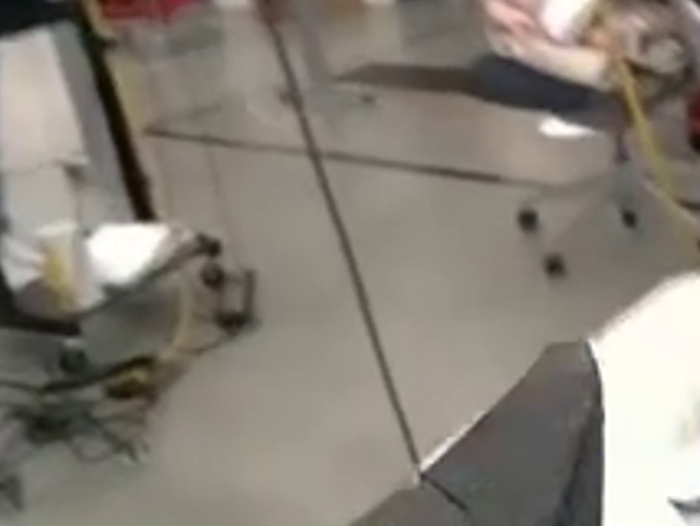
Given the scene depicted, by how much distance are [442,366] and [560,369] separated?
2293 mm

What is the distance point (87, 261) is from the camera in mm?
2941

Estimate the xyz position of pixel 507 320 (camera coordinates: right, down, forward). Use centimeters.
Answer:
(37.8, 13.6, 251.1)

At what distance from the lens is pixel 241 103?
190.39 inches

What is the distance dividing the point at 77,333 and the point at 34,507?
0.607m

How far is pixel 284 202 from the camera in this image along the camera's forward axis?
12.307 feet

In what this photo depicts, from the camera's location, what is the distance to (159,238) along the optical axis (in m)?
2.984

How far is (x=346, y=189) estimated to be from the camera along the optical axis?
3.729 metres

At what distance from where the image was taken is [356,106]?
4741mm

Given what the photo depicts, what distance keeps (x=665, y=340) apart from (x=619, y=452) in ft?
0.175

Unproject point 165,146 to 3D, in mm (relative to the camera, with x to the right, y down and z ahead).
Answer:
(-722, -481, 4558)

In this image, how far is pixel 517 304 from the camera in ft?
8.452

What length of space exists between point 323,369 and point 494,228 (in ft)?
2.571

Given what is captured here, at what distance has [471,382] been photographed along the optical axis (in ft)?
7.461

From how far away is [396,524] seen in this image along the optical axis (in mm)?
70

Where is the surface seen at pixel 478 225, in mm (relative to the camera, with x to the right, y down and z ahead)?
(381, -111, 3109)
